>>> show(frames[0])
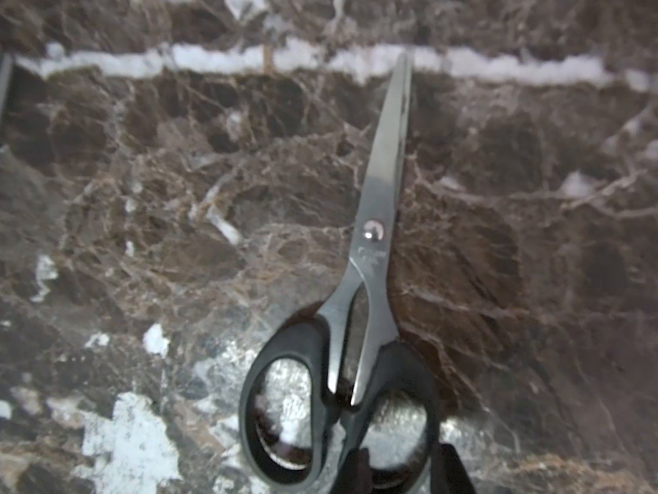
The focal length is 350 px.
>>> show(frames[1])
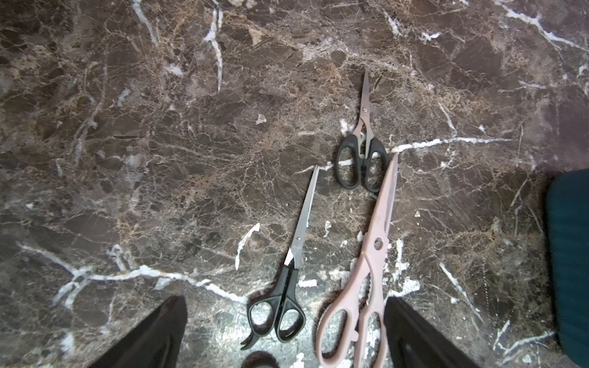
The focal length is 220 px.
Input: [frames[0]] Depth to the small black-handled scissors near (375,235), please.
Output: 96 mm or so.
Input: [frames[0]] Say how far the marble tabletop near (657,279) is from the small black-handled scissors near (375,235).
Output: About 75 mm apart.
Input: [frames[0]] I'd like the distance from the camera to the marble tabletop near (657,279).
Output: That's 79 mm.
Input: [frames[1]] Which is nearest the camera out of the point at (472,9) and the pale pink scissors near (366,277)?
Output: The pale pink scissors near (366,277), I think.
